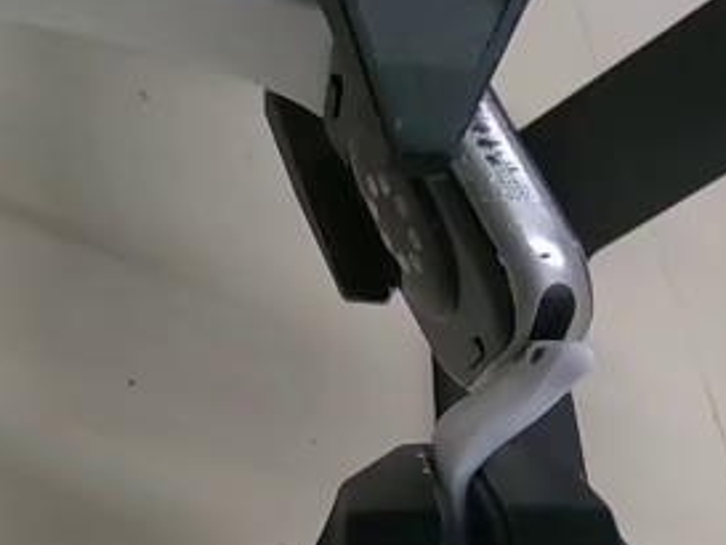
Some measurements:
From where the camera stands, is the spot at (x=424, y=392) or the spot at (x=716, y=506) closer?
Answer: The spot at (x=424, y=392).
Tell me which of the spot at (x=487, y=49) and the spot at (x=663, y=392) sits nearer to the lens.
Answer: The spot at (x=487, y=49).
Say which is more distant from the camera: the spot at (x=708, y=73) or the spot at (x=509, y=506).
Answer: The spot at (x=708, y=73).
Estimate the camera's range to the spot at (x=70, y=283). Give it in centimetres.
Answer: 18.2 cm.
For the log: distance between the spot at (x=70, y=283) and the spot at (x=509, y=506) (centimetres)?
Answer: 12.5 cm.
